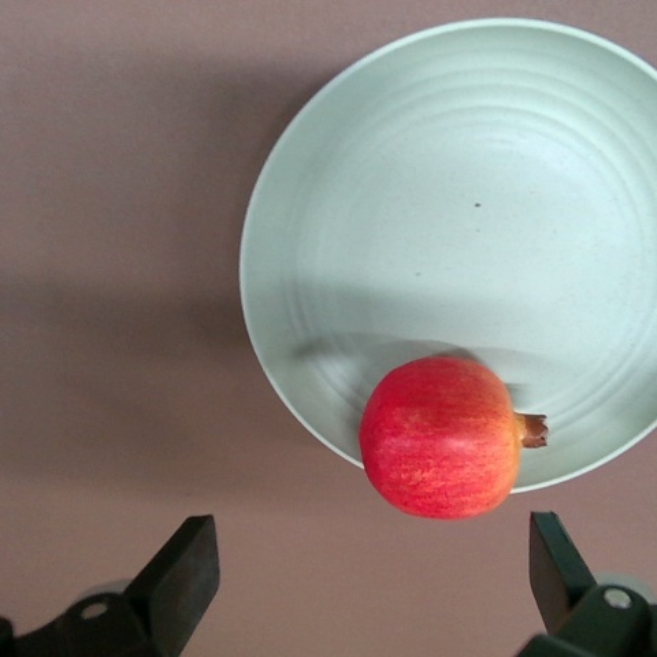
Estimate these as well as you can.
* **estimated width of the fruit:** 7.8 cm
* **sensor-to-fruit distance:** 22.6 cm
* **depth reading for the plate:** 24.3 cm
